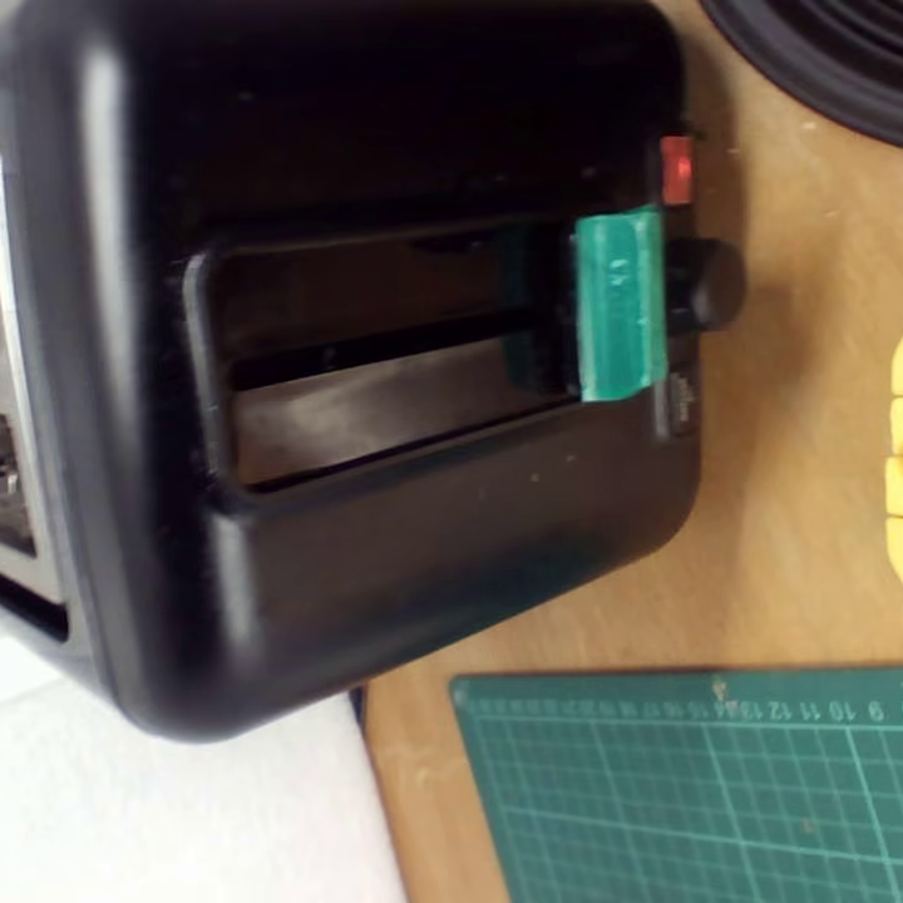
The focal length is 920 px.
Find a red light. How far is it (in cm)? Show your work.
Location: (676, 171)
Edge pixels: (677, 136), (677, 205)
Size in pixels = 205 - 136 = 69 px
Actual size ≈ 2.5 cm
Depth = focal length × actual size / size in pixels = 920 × 2.5 / 69 = 33.3 cm
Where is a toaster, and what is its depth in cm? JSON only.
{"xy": [300, 375], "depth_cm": 25.5}
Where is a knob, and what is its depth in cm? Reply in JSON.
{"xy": [709, 285], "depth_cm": 32.7}
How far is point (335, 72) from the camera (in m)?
0.256
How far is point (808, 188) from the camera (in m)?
0.351
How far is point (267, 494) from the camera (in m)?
0.249
